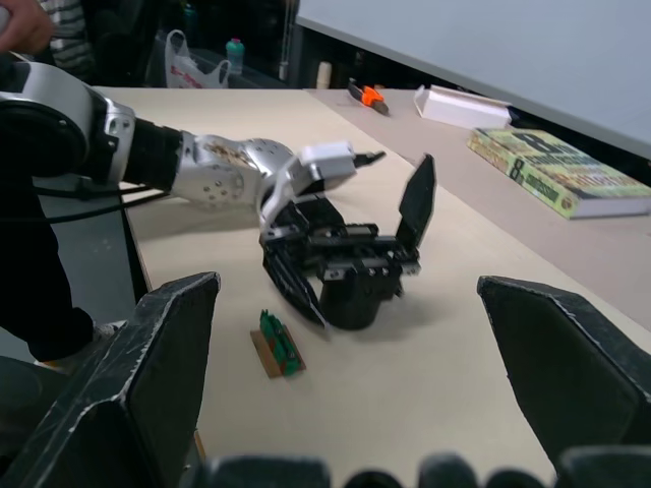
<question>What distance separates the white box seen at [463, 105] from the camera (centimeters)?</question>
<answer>approx. 77.5 centimeters</answer>
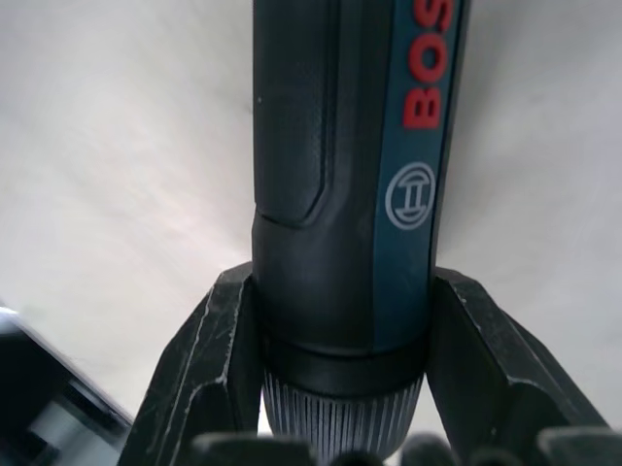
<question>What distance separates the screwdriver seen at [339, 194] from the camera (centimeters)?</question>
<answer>approx. 6.0 centimeters</answer>
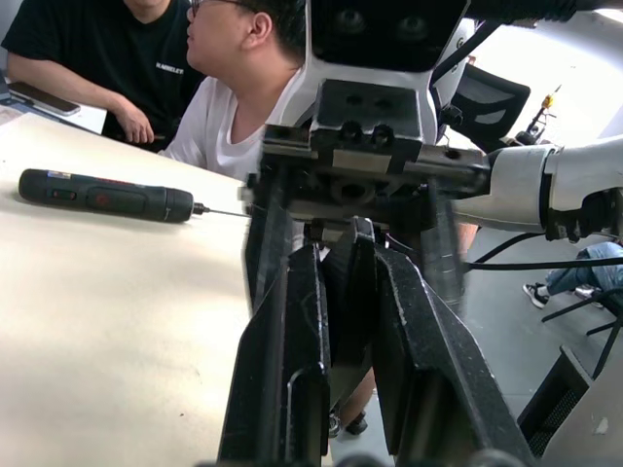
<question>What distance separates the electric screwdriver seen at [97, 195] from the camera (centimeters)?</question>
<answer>approx. 41.3 centimeters</answer>
